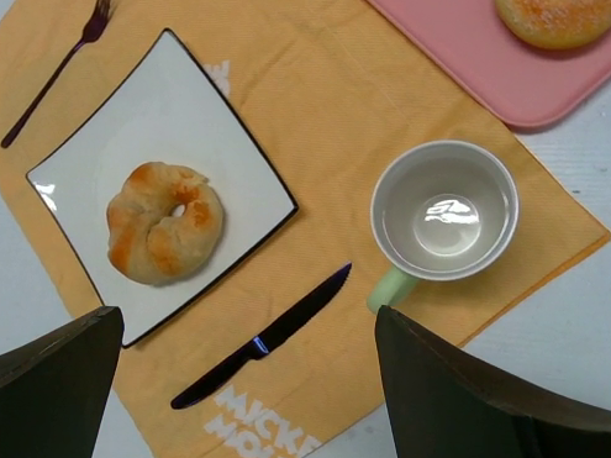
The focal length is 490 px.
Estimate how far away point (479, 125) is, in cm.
35.5
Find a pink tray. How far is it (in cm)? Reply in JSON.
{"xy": [436, 0], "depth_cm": 37.3}
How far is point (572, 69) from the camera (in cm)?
33.8
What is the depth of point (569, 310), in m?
0.339
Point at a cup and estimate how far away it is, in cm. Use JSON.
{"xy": [444, 210], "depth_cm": 36.2}
